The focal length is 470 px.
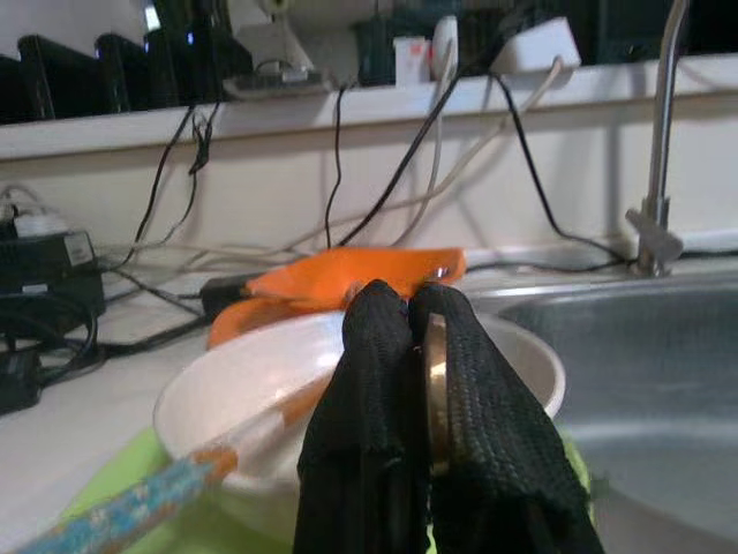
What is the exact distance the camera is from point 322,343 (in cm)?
26.7

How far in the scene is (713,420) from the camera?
513 millimetres

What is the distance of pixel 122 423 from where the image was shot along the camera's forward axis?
0.32 meters

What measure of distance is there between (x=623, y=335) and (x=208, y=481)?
1.620 feet

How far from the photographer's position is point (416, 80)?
58.1cm

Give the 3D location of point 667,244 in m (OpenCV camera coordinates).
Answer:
(0.313, -0.038, 0.490)

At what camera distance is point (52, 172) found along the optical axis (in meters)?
0.59

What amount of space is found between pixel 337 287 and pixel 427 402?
427mm

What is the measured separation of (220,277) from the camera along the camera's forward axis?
572mm

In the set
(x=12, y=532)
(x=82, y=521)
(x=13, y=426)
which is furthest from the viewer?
(x=13, y=426)

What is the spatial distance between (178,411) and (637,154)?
0.58 meters

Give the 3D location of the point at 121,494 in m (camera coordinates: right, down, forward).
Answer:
(-0.062, 0.053, 0.113)

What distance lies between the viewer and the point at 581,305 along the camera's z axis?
1.631 ft

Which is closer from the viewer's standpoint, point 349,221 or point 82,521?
point 82,521

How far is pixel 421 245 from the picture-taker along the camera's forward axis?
59.9 cm

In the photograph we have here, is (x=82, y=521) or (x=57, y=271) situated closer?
(x=82, y=521)

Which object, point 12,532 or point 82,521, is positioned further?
point 12,532

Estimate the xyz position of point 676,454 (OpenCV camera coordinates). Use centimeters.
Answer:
(32.3, 18.6, 49.1)

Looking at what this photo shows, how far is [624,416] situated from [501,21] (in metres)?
0.48

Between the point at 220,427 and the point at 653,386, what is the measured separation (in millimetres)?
491

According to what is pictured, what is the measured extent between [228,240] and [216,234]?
0.73 inches

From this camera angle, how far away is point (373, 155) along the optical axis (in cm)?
56.0

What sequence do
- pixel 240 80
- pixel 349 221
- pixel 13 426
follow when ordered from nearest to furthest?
pixel 13 426
pixel 240 80
pixel 349 221
